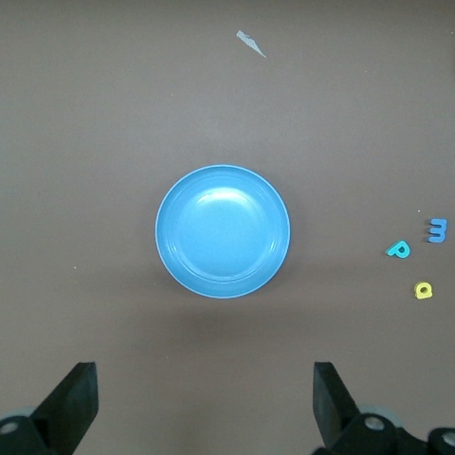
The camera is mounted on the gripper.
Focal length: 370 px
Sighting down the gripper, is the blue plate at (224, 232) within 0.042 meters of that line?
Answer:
Yes.
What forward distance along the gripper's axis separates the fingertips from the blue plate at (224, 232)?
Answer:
39.6 centimeters.
